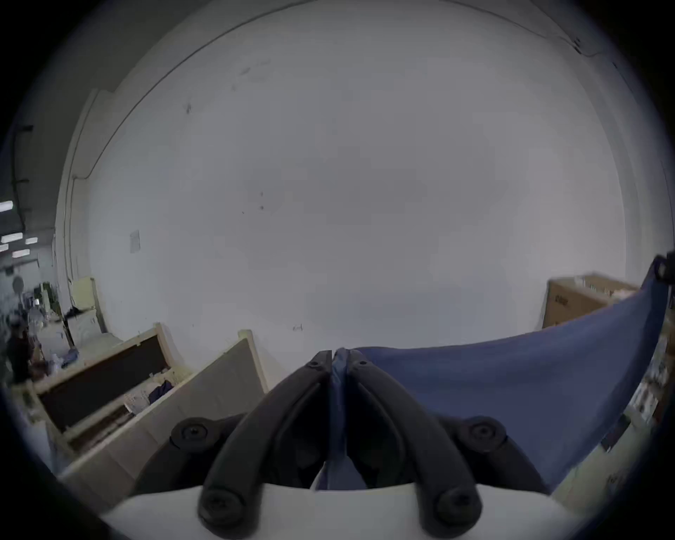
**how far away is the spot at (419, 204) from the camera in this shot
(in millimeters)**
Around 698 mm.

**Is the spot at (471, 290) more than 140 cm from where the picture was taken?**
No.

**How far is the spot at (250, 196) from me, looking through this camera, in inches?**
Around 32 in.

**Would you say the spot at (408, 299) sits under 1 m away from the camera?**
Yes.

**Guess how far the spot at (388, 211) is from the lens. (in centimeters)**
Around 72 cm.

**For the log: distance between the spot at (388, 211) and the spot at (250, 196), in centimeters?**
Around 61 cm.

